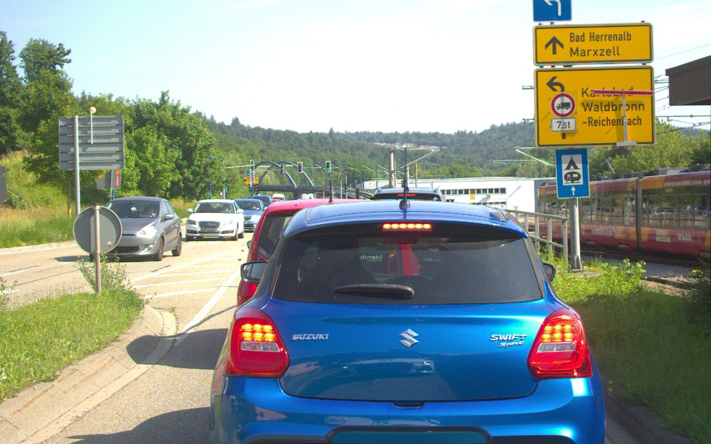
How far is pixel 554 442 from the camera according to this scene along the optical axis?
203 inches

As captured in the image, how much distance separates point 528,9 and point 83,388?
11.7 m

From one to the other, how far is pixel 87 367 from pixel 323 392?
17.3 feet

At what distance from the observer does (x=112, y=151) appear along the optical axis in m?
60.3

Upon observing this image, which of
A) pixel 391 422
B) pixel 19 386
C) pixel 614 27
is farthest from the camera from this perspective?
pixel 614 27

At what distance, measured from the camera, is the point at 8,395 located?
8590 millimetres

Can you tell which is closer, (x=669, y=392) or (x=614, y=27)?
(x=669, y=392)

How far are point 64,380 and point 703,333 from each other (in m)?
5.86

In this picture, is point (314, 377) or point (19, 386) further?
point (19, 386)

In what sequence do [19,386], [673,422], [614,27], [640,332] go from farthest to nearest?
[614,27] → [640,332] → [19,386] → [673,422]

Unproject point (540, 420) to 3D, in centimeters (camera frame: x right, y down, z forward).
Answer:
(76, 82, 517)

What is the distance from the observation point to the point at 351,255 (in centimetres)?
640

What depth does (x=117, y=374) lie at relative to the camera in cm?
1038

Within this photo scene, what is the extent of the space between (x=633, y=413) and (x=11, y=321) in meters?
5.85

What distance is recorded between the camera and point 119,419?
871cm

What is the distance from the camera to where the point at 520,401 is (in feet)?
17.2

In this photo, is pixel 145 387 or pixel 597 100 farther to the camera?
pixel 597 100

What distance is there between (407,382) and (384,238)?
67cm

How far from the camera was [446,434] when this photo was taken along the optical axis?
16.9 feet

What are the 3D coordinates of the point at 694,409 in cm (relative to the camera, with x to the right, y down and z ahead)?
(213, 119, 790)

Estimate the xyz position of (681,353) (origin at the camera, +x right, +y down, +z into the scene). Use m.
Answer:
(2.76, 1.14, 10.66)

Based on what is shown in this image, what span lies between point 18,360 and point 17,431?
2192mm

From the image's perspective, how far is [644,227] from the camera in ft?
176
